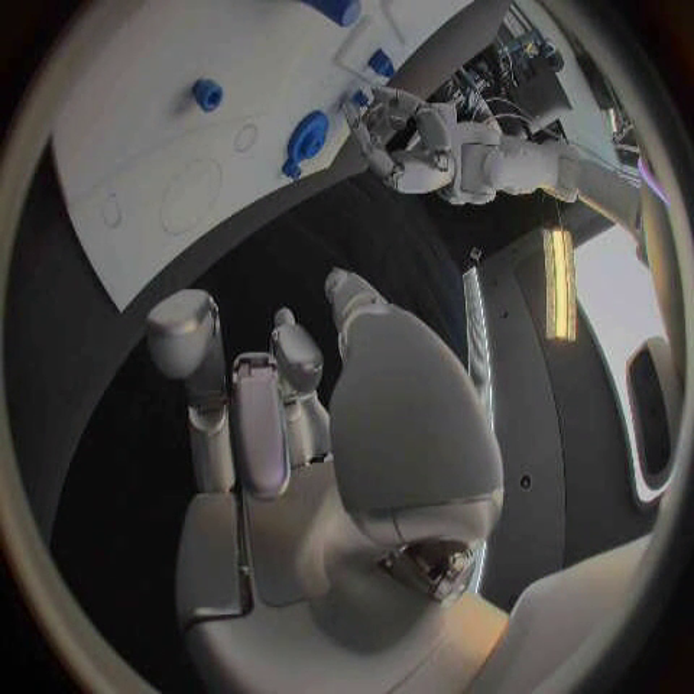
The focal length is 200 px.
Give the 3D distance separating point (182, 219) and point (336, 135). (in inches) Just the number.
10.1
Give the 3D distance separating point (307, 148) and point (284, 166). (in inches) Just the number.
1.5
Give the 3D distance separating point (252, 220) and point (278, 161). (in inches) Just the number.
4.6
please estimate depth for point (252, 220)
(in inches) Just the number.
11.1
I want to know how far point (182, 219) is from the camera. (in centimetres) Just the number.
12.7
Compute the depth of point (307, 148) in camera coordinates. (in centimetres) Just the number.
18.9
